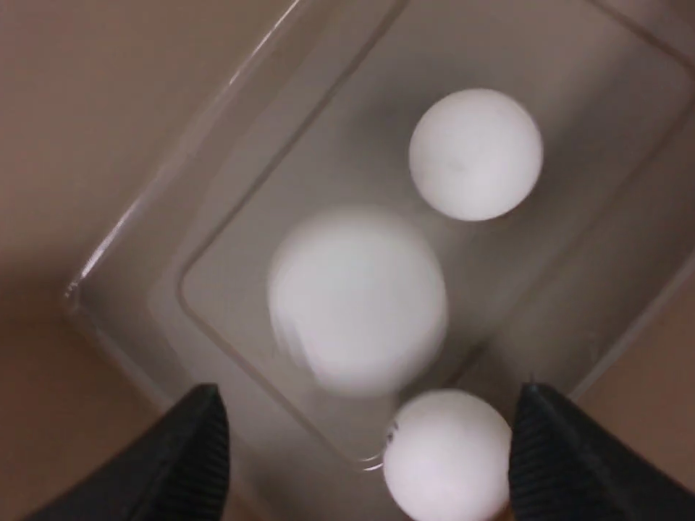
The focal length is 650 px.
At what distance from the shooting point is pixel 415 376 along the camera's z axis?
22.5 centimetres

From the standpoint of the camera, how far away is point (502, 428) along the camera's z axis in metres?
0.189

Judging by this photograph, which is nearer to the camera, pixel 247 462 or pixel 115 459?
pixel 115 459

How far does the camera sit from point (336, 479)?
0.227 m

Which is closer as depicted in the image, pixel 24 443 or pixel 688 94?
pixel 24 443

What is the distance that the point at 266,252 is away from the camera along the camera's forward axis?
9.56 inches

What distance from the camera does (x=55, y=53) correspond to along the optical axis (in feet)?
0.645

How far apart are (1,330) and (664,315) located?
22.0cm

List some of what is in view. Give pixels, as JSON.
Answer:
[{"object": "blurred table tennis ball", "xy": [358, 300]}]

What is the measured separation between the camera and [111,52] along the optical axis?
0.210 m

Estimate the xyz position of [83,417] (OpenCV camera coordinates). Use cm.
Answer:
(-8.7, 5.2, 21.7)

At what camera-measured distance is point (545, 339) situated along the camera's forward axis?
8.57 inches

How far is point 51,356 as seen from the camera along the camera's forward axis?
23.2 cm

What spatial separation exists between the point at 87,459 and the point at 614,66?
215 mm

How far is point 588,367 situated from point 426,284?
0.059 metres

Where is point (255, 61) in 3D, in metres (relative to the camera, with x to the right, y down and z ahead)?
(-0.035, -0.077, 0.254)

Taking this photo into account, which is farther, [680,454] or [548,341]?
[548,341]

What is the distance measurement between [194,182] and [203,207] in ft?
0.035
